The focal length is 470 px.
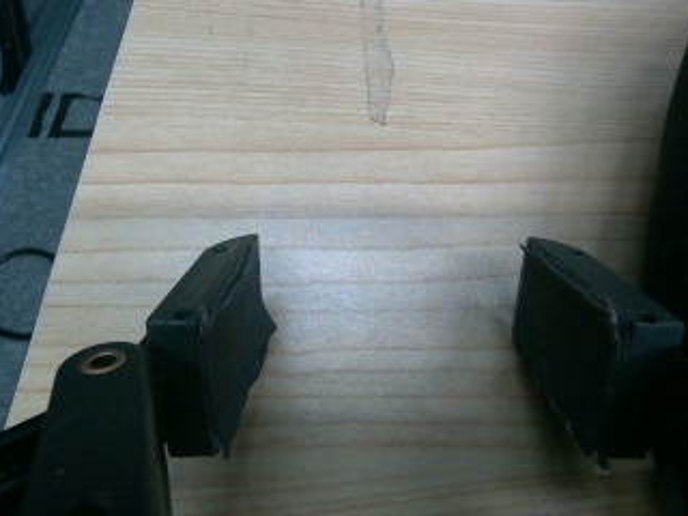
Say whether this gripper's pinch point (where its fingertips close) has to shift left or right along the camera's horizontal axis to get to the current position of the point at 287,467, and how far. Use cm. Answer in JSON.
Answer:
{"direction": "left", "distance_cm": 2.2}

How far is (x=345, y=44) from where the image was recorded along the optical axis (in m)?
0.15

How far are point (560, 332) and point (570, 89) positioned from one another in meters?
0.10

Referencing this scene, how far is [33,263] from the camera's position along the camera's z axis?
0.91 meters

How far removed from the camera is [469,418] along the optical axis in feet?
0.32

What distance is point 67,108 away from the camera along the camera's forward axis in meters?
1.10

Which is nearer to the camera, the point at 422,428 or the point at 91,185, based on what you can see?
the point at 422,428

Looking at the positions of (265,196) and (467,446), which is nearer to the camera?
(467,446)

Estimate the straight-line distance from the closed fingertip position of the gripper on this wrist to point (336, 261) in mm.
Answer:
14

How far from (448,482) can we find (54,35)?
1482mm

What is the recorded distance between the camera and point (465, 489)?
3.64 inches

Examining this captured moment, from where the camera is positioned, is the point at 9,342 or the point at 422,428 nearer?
the point at 422,428

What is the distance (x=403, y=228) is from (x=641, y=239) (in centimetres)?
6.1

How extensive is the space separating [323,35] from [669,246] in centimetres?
11.5

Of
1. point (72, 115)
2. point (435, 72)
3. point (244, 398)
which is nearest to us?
point (244, 398)

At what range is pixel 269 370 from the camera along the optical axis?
4.06 inches

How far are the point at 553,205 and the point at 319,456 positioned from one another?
86mm

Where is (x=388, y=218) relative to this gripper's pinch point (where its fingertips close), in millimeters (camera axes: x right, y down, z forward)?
(1, -18, 7)

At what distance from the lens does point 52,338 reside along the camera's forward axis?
0.347 feet

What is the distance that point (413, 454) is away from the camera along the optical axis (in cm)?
9.5

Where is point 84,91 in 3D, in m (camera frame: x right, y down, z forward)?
(-0.625, -0.403, 1.127)

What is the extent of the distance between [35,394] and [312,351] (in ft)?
0.19

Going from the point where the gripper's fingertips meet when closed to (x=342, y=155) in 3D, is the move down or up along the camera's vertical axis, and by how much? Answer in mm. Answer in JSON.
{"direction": "up", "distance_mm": 36}

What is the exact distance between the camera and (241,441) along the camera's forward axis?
0.10 meters

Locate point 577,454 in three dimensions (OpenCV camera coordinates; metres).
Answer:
(0.048, 0.041, 0.095)

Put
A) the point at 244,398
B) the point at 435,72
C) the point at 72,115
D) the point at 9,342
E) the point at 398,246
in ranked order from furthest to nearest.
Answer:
1. the point at 72,115
2. the point at 9,342
3. the point at 435,72
4. the point at 398,246
5. the point at 244,398

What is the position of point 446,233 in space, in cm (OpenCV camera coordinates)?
(2.6, -0.6, 11.8)
